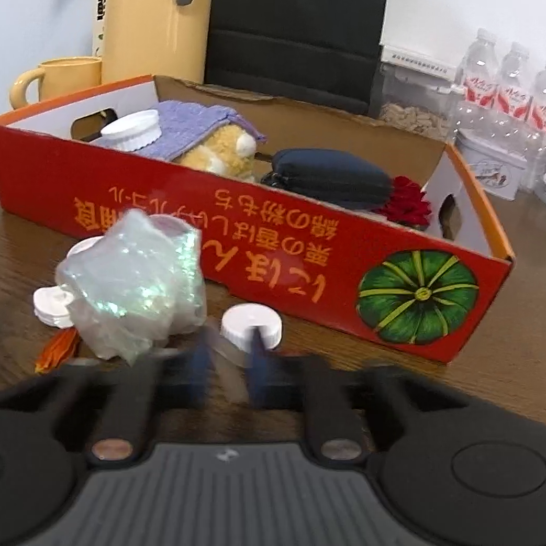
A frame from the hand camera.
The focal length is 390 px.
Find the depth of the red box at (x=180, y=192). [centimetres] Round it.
19 cm
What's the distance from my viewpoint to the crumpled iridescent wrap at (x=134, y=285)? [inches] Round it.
5 in
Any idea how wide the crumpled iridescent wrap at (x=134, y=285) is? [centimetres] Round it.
6 cm
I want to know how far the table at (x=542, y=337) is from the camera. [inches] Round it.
8 in
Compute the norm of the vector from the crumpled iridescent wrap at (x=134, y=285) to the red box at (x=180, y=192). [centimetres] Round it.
7 cm
